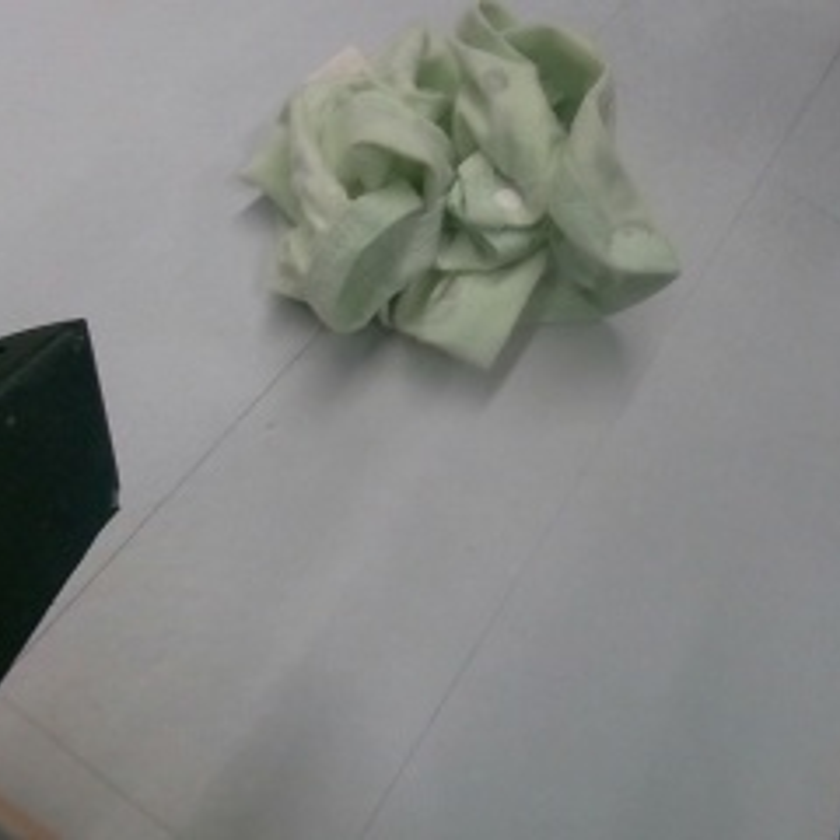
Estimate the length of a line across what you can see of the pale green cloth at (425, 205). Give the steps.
Real span ≈ 9.9 cm
Edge pixels: (279, 260), (610, 138)
Apparent span = √((610 − 279)² + (260 − 138)²) = 353 px
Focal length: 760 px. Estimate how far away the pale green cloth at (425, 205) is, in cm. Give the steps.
Depth = focal length × real span / apparent span = 760 × 9.9 / 353 = 21.3 cm
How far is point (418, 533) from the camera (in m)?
0.215
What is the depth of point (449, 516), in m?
0.219
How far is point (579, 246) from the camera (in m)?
0.212
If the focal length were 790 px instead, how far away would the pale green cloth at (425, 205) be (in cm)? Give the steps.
Depth = focal length × real span / apparent span = 790 × 9.9 / 353 = 22.2 cm
